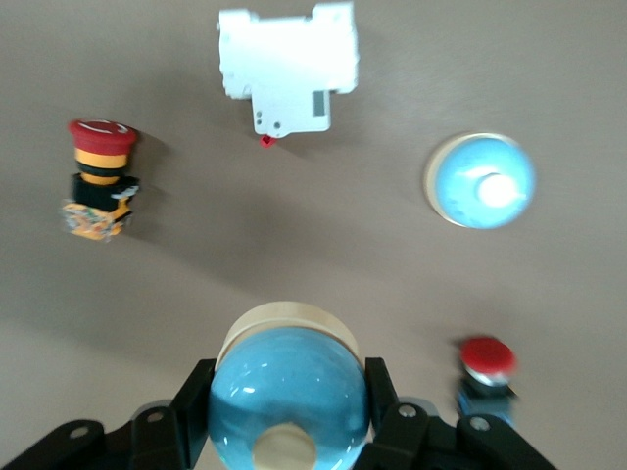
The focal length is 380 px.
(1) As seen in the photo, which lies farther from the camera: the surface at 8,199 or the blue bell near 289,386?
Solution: The surface at 8,199
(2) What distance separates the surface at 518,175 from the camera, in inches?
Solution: ~9 inches
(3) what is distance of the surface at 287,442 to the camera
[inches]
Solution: ~4 inches
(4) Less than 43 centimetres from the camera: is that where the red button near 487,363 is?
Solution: Yep
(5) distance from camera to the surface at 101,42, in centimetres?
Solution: ~25 centimetres
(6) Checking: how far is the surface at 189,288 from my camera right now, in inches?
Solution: ~12 inches
